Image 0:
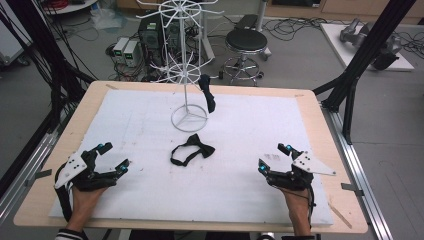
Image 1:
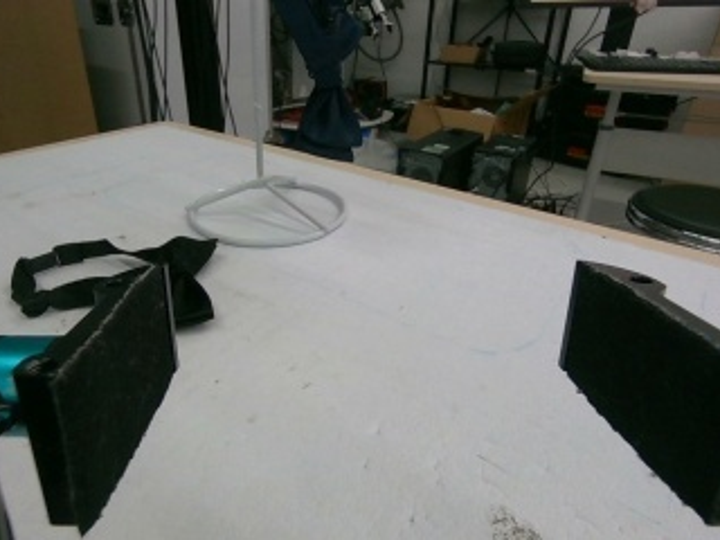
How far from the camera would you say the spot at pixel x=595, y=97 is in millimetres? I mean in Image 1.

2565

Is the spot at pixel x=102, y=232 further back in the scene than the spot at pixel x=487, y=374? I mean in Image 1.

Yes

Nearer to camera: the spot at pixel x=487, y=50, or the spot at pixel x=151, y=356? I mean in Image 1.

spot at pixel x=151, y=356

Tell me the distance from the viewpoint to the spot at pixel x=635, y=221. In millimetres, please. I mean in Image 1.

1121

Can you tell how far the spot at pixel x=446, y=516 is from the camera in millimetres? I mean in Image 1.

183

